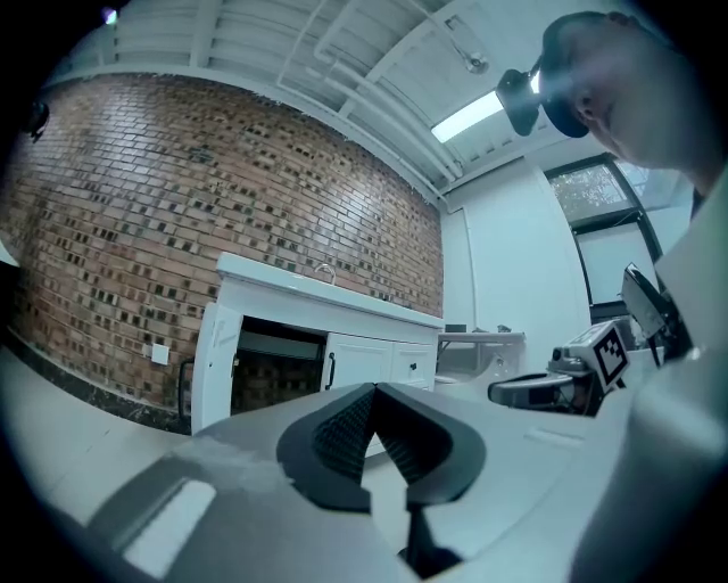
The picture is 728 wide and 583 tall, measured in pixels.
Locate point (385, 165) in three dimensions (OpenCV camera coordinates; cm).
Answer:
(19.0, -133.9, 155.0)

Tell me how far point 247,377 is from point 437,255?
6.672 ft

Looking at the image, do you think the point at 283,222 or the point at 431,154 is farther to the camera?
the point at 431,154

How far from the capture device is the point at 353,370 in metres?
0.587

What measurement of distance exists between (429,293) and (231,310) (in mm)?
1650

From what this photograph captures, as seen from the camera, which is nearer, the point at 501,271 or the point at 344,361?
the point at 344,361

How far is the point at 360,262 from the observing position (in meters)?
1.217

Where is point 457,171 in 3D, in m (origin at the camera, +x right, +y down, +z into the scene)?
(1.143, -1.538, 1.744)

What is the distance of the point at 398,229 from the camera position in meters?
1.531

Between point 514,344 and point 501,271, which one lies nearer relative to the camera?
point 514,344

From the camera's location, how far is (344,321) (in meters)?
0.592

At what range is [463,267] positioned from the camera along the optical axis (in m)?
1.727

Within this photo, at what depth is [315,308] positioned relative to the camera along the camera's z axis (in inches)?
21.25

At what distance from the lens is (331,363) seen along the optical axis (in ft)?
1.768

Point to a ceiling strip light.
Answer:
(469, 115)

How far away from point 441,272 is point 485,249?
0.540 meters

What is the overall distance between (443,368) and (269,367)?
60.89 inches

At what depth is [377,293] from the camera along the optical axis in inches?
50.33
